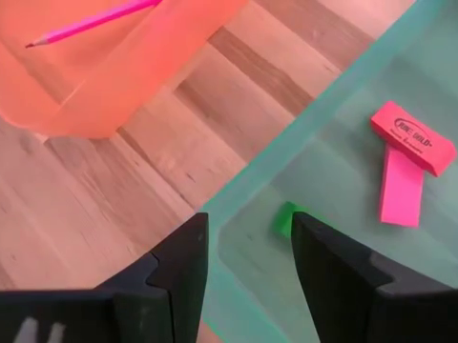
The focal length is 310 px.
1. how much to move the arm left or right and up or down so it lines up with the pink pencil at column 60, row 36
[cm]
13.3 cm left; 7.0 cm up.
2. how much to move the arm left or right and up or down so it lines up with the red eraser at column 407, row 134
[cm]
9.7 cm right; 1.3 cm up.
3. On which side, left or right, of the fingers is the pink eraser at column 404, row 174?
Right.
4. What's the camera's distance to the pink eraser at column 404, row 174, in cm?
~18.3 cm.
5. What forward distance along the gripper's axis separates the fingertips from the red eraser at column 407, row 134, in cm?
~8.2 cm.
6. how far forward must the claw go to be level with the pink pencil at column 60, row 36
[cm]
~15.2 cm.
